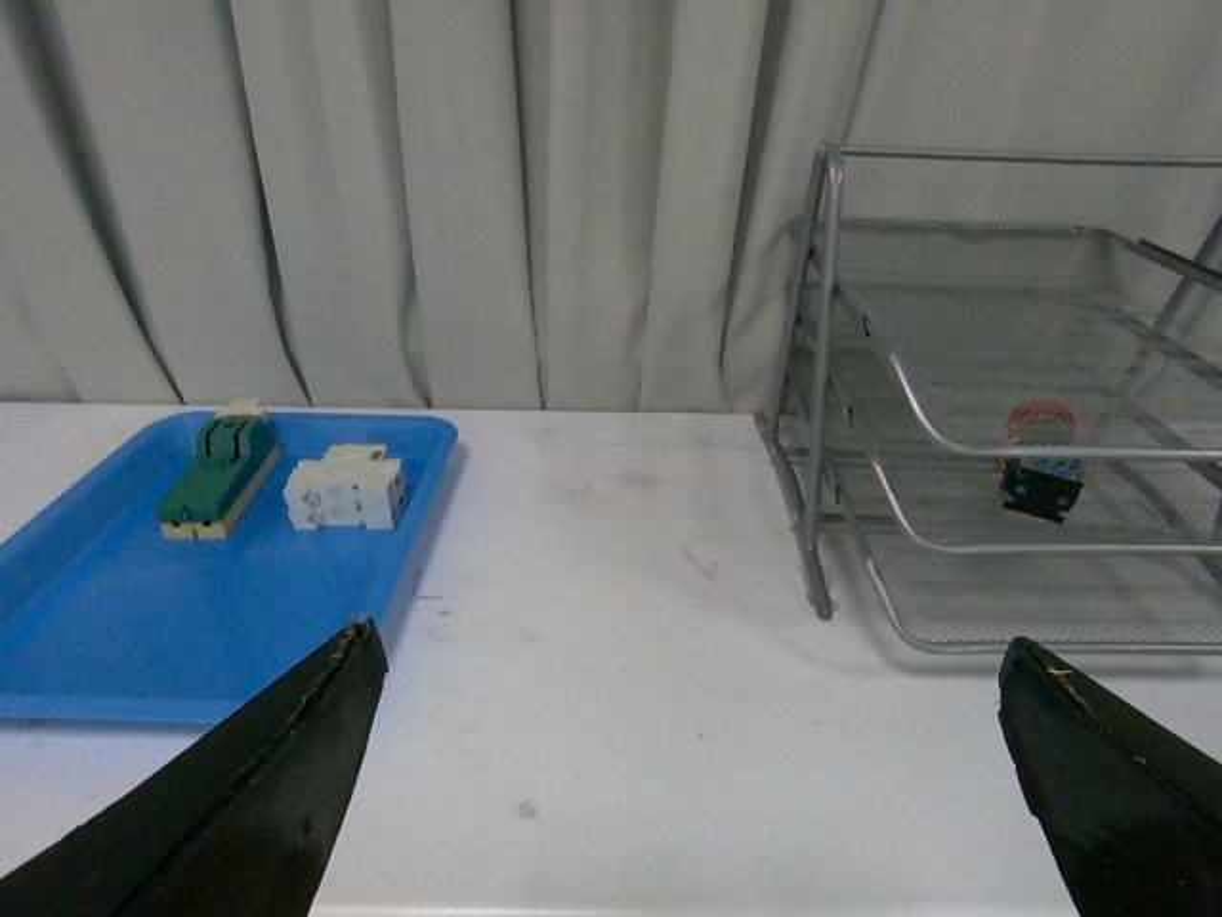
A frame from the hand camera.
- is the white block near <344, 488> too wide for a gripper opening of 0.04 m?
- Yep.
- So if the white block near <344, 488> were to go to where the green-and-cream block near <216, 474> is, what's that move in the camera's left/right, up/down and forward/back?
- Left 0.108 m, up 0.010 m, forward 0.025 m.
